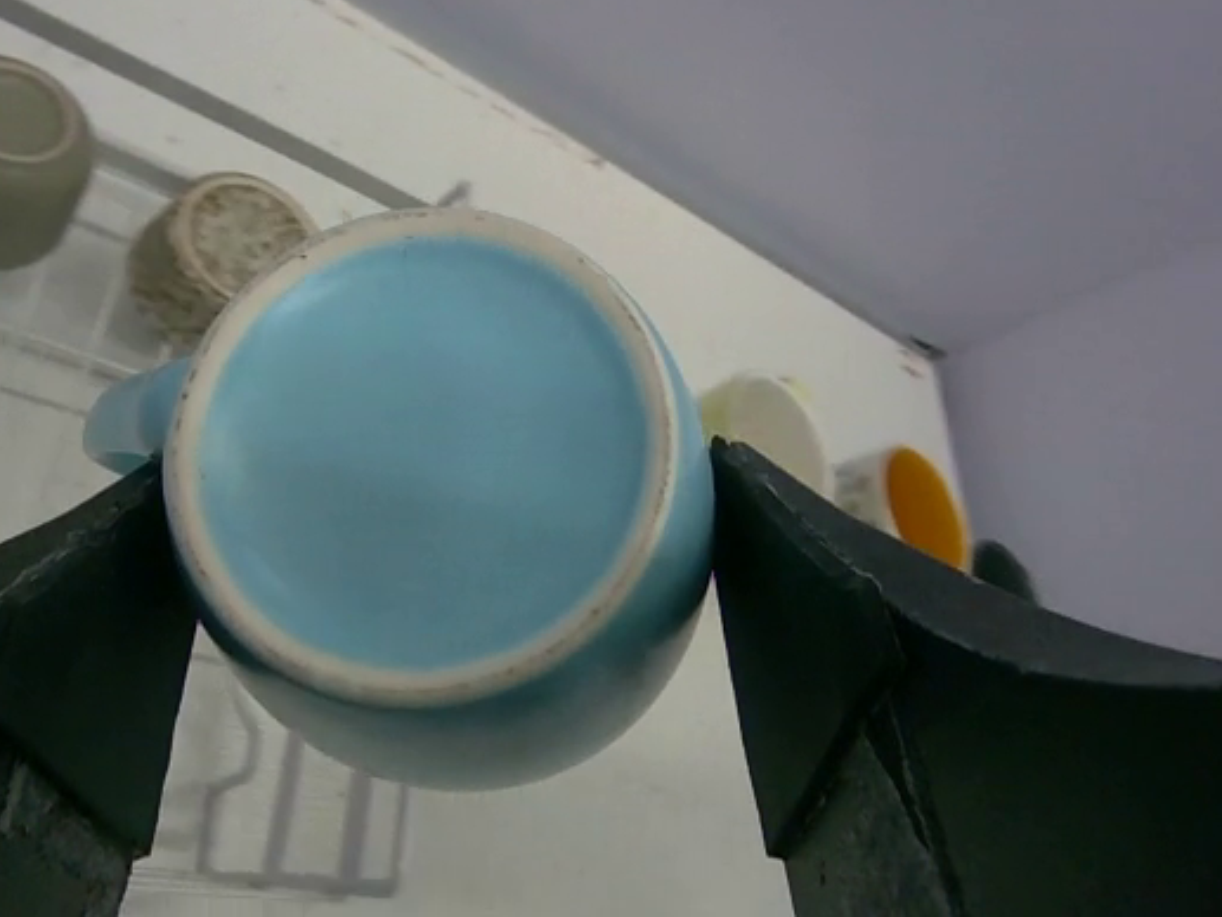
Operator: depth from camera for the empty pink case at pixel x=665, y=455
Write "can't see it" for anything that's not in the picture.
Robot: can't see it
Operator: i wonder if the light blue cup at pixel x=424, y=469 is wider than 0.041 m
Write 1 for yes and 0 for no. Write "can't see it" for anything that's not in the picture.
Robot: 1
